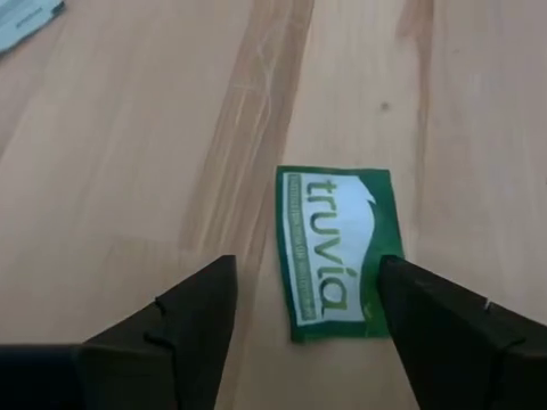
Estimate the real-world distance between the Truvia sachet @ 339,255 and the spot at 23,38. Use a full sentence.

The distance of the Truvia sachet @ 339,255 from the spot at 23,38 is about 5.0 inches.

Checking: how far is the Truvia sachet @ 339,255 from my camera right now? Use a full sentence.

The Truvia sachet @ 339,255 is at a depth of 4.1 inches.

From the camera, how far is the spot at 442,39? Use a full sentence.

Judging by eye, the spot at 442,39 is 5.0 inches from the camera.

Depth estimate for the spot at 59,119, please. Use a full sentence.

Looking through the camera, the spot at 59,119 is about 4.6 inches away.

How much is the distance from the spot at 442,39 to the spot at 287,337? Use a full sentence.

The straight-line distance between the spot at 442,39 and the spot at 287,337 is 4.4 inches.

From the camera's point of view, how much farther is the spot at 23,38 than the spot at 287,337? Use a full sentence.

Behind the spot at 287,337, at a greater camera distance, sits the spot at 23,38, by 1.0 inches.

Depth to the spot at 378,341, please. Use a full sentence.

From where the picture was taken, the spot at 378,341 is about 3.9 inches away.

